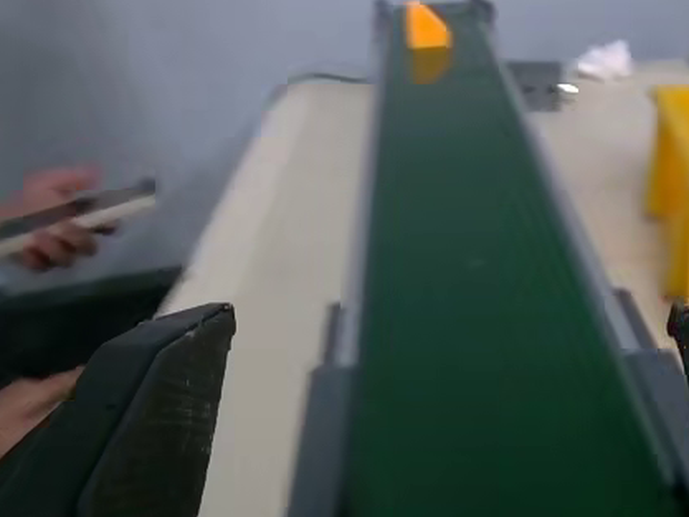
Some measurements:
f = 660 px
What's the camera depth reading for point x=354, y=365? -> 179 mm
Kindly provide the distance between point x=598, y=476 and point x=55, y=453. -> 115 mm
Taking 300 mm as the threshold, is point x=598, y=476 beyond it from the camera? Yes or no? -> no
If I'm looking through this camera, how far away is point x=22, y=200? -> 719 mm
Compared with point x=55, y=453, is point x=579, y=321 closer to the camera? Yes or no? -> no
